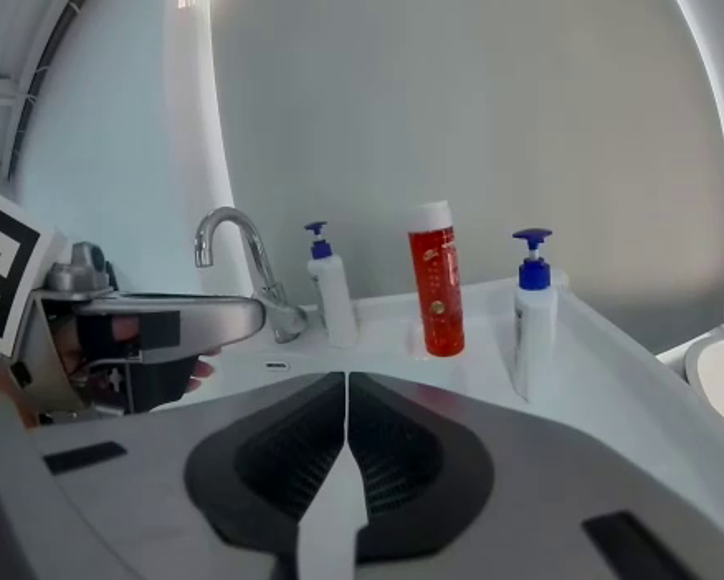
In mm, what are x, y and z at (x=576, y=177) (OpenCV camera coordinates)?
(456, -215, 398)

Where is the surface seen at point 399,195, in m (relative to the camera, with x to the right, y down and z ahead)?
(0.081, -0.198, 0.501)

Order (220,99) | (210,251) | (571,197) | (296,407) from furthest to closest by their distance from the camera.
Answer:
1. (220,99)
2. (571,197)
3. (210,251)
4. (296,407)

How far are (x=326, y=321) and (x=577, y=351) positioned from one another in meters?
0.348

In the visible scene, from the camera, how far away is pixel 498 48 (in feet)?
1.095

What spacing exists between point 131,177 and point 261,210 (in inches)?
17.14

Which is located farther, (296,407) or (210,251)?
(210,251)

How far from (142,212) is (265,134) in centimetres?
42.2

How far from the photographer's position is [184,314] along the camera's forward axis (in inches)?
4.44

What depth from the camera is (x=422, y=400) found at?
86 mm

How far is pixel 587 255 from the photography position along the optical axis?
0.447m

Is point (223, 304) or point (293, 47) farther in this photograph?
point (293, 47)

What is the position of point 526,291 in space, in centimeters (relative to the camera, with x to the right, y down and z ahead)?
(15.3, 0.6, 21.3)

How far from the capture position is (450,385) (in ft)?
0.954

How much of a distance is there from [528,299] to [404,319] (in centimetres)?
24.5

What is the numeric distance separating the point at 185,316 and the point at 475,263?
525 millimetres

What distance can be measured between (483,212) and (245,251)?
0.618 m

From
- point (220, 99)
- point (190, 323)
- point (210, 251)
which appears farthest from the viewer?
point (220, 99)

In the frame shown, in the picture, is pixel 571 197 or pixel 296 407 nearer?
pixel 296 407

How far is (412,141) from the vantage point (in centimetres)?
45.3

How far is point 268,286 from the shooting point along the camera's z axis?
0.422m

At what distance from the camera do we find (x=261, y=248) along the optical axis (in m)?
0.402

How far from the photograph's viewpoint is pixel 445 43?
0.355 meters
